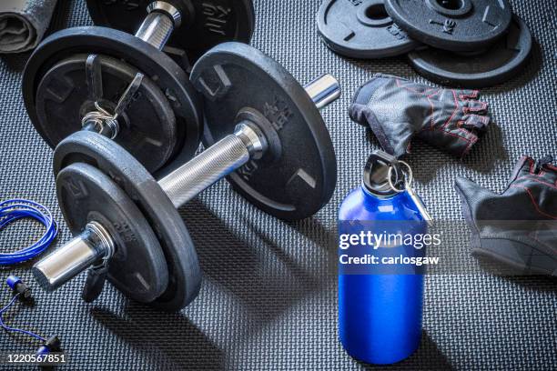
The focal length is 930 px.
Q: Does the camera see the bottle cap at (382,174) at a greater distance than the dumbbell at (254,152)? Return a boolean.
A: false
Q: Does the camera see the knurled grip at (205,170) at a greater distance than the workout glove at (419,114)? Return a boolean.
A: false
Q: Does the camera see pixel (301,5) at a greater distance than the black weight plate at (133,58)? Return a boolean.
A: true
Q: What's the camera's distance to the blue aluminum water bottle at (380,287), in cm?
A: The distance between the lens and the blue aluminum water bottle at (380,287) is 81.7 cm.
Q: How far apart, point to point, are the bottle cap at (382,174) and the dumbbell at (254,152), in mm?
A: The 3D distance between the bottle cap at (382,174) and the dumbbell at (254,152) comes to 179 mm.
